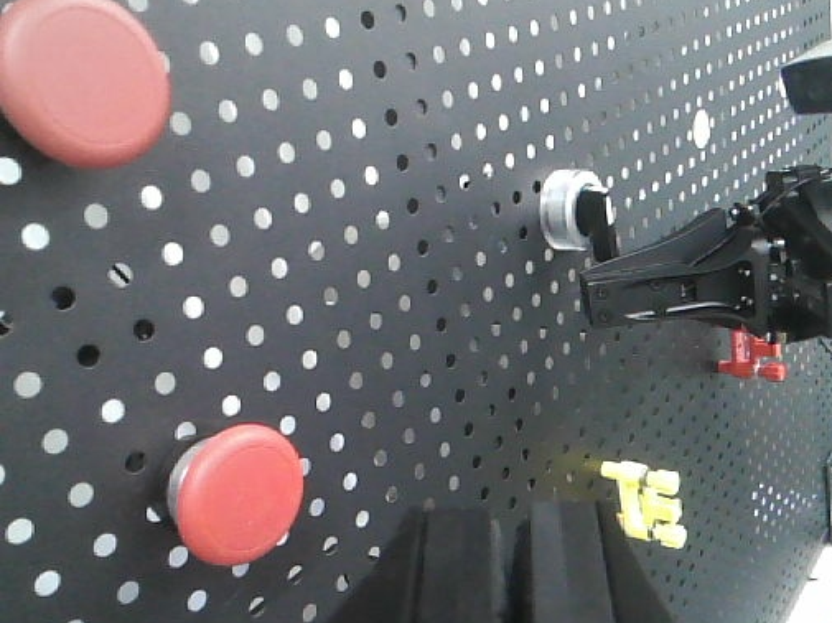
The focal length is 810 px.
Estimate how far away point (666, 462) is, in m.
0.498
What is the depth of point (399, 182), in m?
0.291
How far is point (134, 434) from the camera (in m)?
0.222
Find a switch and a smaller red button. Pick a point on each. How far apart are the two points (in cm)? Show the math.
Switch: pixel (577, 210), depth ≈ 36.0 cm
Smaller red button: pixel (236, 491), depth ≈ 23.2 cm
Gap across the image ≈ 14.9 cm
Depth gap = 36.0 - 23.2 = 12.8 cm
Straight-line distance = √(gap across the image² + depth gap²) = √(14.9² + 12.8²) = 19.6 cm
